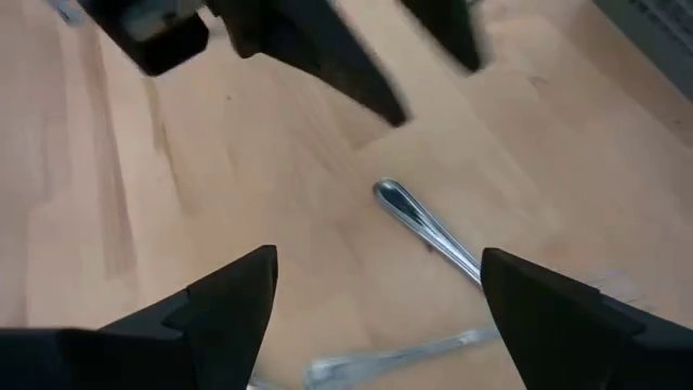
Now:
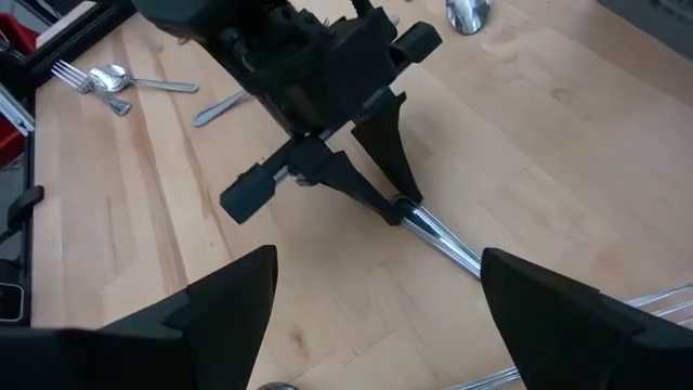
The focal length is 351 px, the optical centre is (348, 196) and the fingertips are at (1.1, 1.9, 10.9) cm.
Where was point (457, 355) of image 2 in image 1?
[398, 322]
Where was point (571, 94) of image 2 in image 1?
[547, 84]
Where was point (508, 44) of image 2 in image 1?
[498, 24]
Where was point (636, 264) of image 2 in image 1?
[577, 253]
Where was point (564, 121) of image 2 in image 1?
[536, 111]
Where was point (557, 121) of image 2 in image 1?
[529, 110]
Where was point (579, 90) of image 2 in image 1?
[556, 82]
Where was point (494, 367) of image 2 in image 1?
[432, 337]
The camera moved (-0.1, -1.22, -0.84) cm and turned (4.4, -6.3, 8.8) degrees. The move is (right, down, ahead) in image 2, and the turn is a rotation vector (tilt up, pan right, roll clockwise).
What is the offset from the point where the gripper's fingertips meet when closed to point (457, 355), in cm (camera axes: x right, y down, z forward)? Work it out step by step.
Same point in image 1: (398, 322)
Lens distortion: small, but there's too little parallax to triangulate reliably
Depth ≈ 21.1 cm
Right of the camera = (x - centre x) * depth / focal length = (457 - 348) * 21.1 / 351 = 6.6 cm
Down from the camera = (y - centre y) * depth / focal length = (355 - 196) * 21.1 / 351 = 9.6 cm
From the fingertips = (right, down, depth) - fingertips = (6.6, 9.6, 21.1) - (1.1, 1.9, 10.9) = (5.5, 7.7, 10.2) cm
Would closing now pinch that exact spot? no
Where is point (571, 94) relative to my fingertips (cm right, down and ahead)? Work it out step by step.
Same point in image 1: (547, 84)
Lens distortion: small
Corrected for the turn = (547, 84) rotated by (-4.4, 6.3, -8.8) degrees = (576, 73)
Disparity in y = 73 - 94 = -21 px
Pixels from centre = 73 - 196 = -123 px
Depth = (focal length * move down - pixels from centre * move ahead) / disparity = (351 * (-1.22) - (-123) * (-0.84)) / (-21) = (-428.22 - 103.32) / (-21) = -531.54 / (-21) = 25.3 cm
Right of the camera ≈ 16.3 cm
Down from the camera ≈ -7.5 cm
From the fingertips = (right, down, depth) - fingertips = (16.3, -7.5, 25.3) - (1.1, 1.9, 10.9) = (15.2, -9.4, 14.4) cm
Would closing now pinch that exact spot? no
